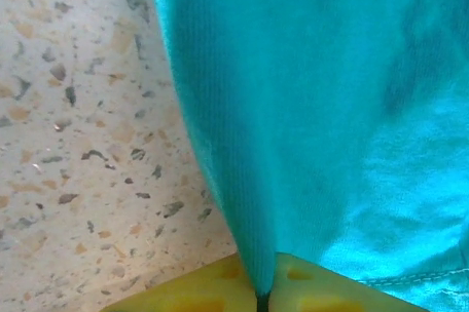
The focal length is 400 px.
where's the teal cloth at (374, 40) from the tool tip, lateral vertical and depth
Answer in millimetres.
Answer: The move is 24 mm right, 50 mm up and 20 mm forward.
